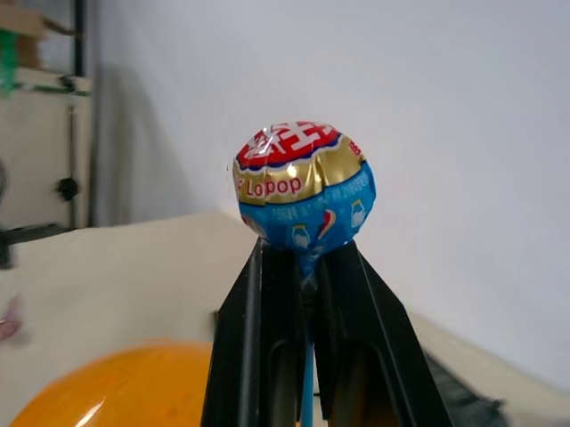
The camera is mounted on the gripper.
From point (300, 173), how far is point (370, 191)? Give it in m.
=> around 0.016 m
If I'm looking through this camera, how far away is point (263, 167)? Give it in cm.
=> around 6.8 cm
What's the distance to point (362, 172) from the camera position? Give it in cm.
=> around 6.9 cm
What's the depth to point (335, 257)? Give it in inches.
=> around 2.8 in
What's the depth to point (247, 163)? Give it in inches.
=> around 2.8 in
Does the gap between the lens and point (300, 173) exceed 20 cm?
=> no
